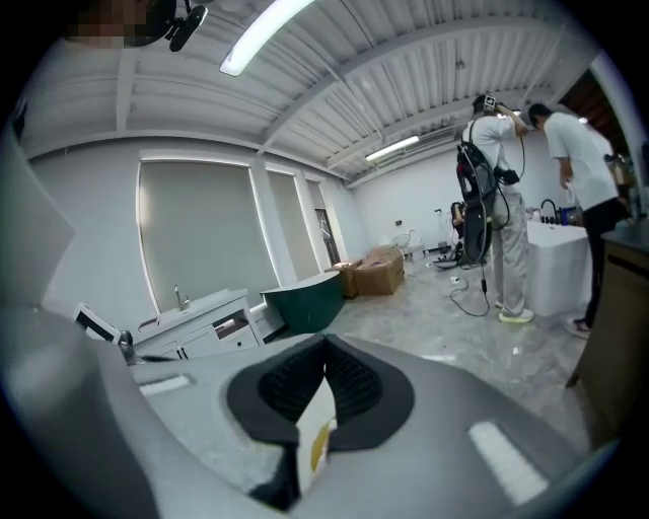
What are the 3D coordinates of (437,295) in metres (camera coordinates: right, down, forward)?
(1.334, 0.388, 1.605)

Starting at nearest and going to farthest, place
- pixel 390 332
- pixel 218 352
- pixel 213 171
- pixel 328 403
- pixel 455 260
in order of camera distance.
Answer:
pixel 328 403, pixel 218 352, pixel 390 332, pixel 213 171, pixel 455 260

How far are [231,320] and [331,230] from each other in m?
2.89

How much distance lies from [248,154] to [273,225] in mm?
1170

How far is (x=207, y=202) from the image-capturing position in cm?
153.4

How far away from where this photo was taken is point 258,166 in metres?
2.01

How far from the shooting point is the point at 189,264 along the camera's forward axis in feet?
4.36

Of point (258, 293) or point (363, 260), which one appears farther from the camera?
point (363, 260)

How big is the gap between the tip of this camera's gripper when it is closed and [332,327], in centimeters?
175.4

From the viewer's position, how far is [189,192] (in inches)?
53.45

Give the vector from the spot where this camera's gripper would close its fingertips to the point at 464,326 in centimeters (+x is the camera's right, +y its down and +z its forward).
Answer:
(114.1, 46.9, 85.3)

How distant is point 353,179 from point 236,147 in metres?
3.23

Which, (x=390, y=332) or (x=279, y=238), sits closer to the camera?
(x=390, y=332)

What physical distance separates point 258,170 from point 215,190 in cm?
70.9

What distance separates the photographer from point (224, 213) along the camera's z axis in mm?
1707

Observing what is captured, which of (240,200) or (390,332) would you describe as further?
(240,200)

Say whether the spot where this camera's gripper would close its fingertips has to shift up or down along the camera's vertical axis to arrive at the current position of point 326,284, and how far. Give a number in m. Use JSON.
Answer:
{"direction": "down", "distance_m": 0.192}

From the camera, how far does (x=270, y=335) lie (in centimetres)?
174.3

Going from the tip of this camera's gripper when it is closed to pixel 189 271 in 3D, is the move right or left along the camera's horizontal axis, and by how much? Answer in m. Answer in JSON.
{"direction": "left", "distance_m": 1.448}

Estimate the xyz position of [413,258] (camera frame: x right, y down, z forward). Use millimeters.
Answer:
(2144, -104, 3527)

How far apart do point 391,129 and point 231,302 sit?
353.8cm

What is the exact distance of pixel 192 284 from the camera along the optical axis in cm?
132.8

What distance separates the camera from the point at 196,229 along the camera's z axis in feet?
4.66

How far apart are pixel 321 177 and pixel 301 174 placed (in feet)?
2.25

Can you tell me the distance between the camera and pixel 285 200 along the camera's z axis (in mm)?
2555

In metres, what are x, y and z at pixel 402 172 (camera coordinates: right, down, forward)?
(1.982, -2.372, 3.477)

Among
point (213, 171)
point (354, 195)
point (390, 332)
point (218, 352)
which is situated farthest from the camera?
point (354, 195)
